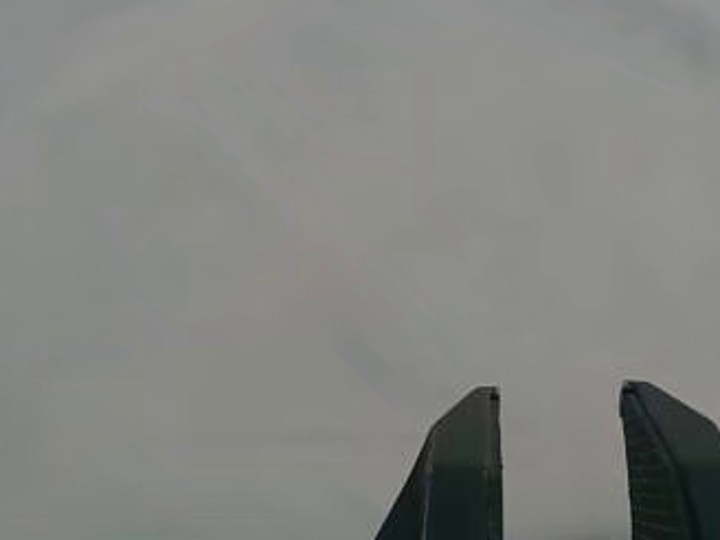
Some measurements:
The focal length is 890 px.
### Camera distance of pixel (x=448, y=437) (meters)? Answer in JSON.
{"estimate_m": 0.090}

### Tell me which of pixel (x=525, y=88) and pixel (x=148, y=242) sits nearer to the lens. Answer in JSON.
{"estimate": "pixel (x=148, y=242)"}

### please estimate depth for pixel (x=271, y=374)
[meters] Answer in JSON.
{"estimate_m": 0.223}

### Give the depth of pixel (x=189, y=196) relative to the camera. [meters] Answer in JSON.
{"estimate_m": 0.263}

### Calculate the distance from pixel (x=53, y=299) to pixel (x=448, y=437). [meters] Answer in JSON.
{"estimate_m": 0.170}

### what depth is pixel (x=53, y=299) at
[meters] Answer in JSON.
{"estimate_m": 0.236}

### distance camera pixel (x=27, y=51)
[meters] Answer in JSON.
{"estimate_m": 0.306}

